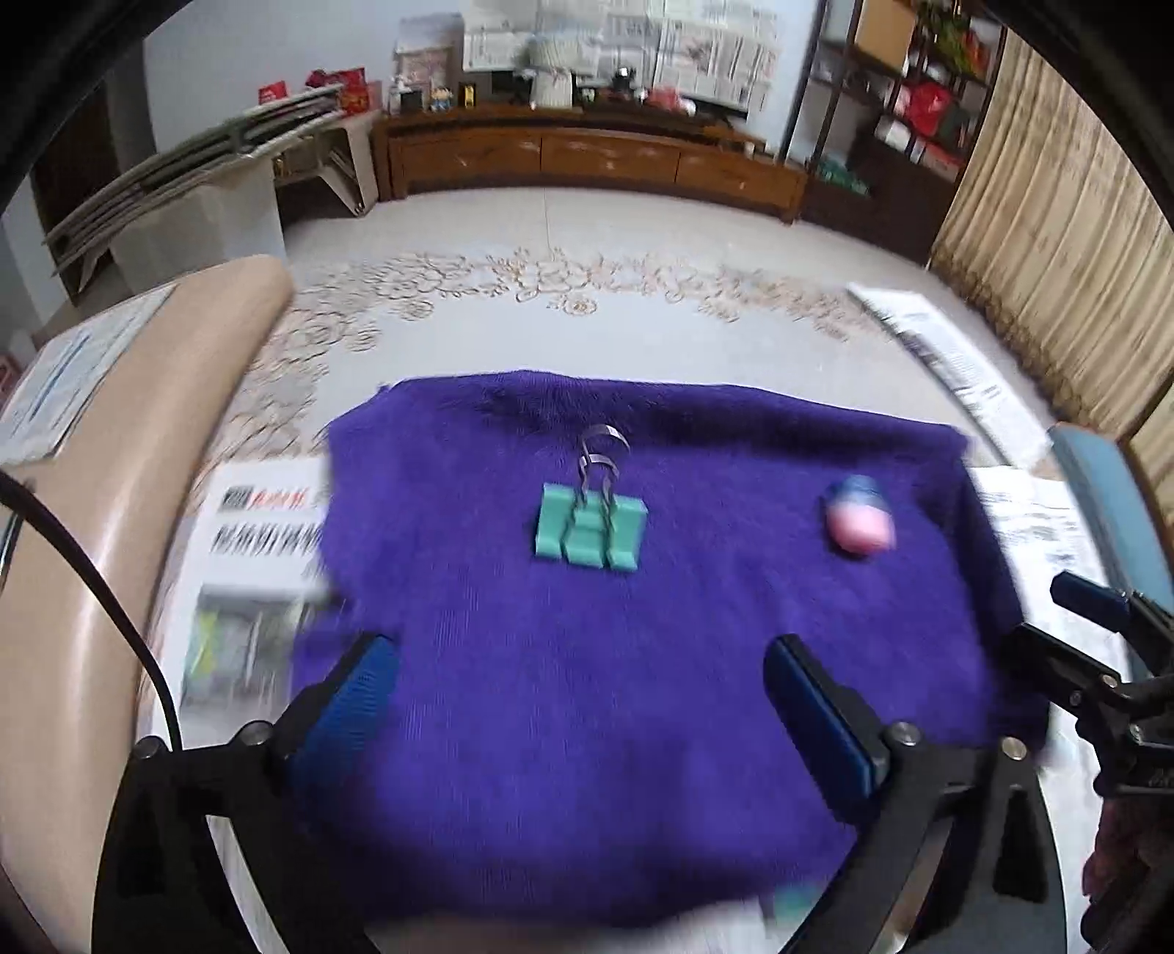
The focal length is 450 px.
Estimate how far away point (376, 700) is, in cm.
9.7
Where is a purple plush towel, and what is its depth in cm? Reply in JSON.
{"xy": [580, 750], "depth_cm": 14.5}
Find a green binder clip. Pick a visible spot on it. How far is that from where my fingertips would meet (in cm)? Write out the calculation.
Where the fingertips would meet: at (578, 628), depth ≈ 13.1 cm
Green binder clip: at (588, 528), depth ≈ 18.0 cm
Ahead = object depth - fingertip depth = 18.0 - 13.1 = 4.9 cm
Right of the fingertips ≈ 0.4 cm
Down from the fingertips ≈ -2.8 cm
Straight-line distance = √(ahead² + right² + down²) = √(4.9² + 0.4² + (-2.8)²) = 5.7 cm
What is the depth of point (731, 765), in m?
0.14
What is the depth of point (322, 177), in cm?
117.8
